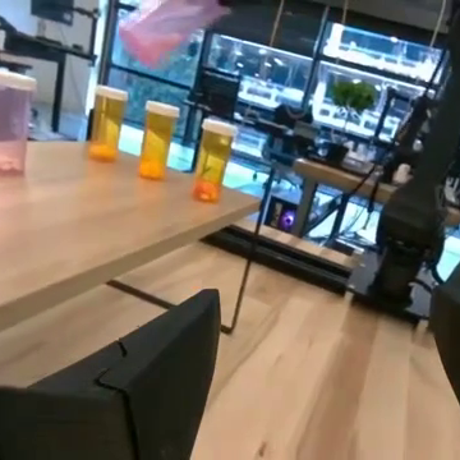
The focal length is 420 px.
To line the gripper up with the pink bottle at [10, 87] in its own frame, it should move 17.6 cm to the left and 5.4 cm up.
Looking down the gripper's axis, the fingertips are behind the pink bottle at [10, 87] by 16.4 cm.
